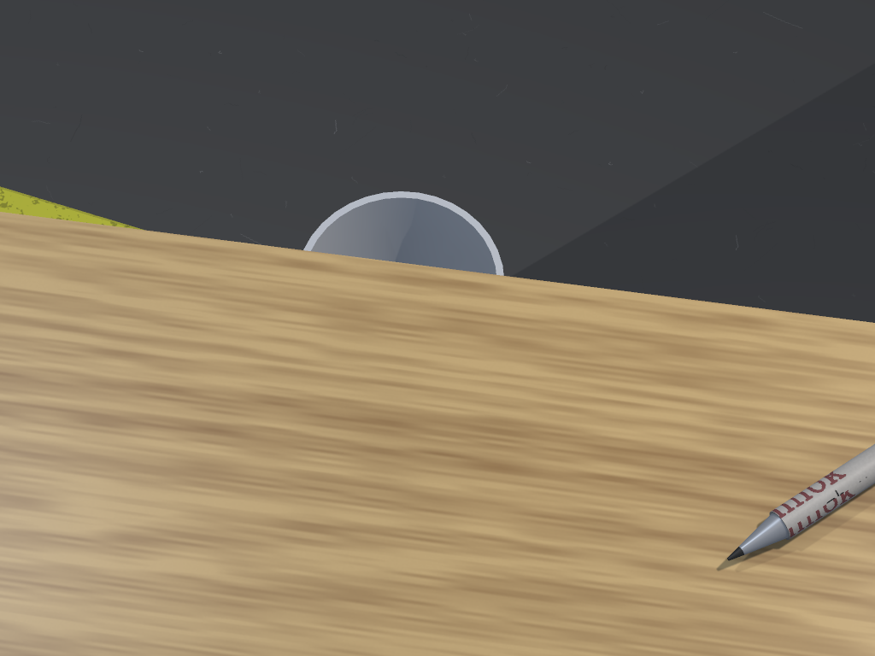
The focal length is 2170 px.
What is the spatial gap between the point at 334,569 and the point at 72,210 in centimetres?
39.4

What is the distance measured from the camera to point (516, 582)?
66.6cm

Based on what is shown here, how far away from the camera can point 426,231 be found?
3.028ft

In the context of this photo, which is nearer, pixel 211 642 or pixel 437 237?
pixel 211 642

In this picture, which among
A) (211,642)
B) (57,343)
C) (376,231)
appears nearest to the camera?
(211,642)

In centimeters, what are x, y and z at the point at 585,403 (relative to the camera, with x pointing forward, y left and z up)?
(69.3, -4.7, -2.4)

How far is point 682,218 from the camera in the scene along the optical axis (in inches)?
68.74

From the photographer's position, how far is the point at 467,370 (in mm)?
699

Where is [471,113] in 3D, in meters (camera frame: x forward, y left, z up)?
(1.792, -0.028, 0.177)

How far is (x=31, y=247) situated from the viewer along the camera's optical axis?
720mm

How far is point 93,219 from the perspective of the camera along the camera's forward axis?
3.319 ft

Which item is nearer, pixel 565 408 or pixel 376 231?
pixel 565 408

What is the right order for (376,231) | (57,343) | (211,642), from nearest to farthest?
(211,642), (57,343), (376,231)

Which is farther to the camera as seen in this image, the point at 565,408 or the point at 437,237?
the point at 437,237

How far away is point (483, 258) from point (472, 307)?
0.198 meters

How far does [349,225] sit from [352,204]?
0.033 ft

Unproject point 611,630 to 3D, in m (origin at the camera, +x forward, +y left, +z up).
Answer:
(0.659, -0.053, -0.092)

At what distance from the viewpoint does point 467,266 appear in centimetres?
92.4

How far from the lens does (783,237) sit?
5.700 ft

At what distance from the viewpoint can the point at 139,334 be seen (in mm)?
706

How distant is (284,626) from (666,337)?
0.155m

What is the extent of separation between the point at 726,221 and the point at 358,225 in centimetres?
87.1

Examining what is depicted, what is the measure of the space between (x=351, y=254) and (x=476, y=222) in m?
0.060
